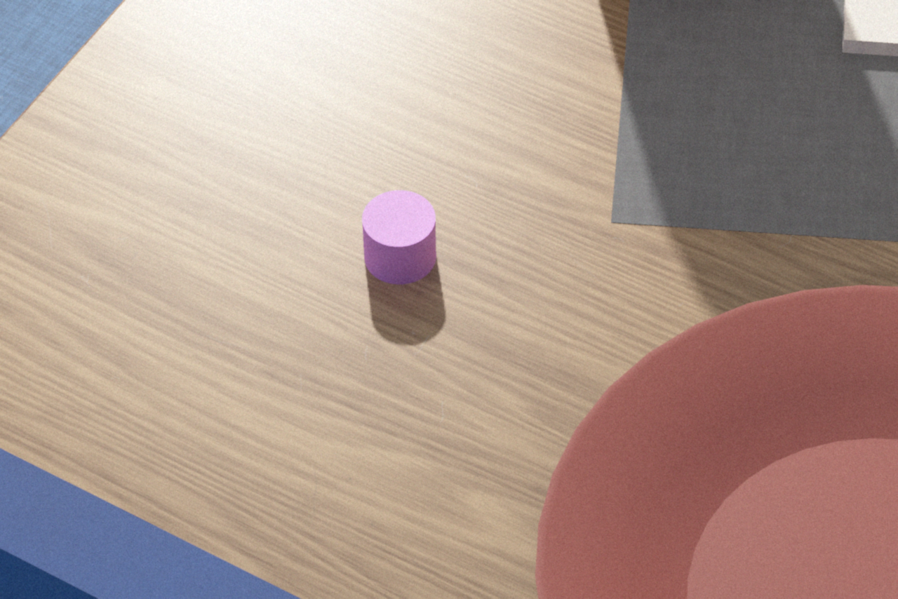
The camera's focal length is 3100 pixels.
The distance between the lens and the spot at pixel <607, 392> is 38.9 inches.
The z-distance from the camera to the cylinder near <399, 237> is 40.7 inches.
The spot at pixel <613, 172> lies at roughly 42.4 inches from the camera.
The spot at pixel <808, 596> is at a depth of 37.9 inches.
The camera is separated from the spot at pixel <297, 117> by 43.1 inches.
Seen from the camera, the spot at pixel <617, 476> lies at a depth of 38.4 inches.
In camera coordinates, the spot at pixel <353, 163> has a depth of 42.5 inches.
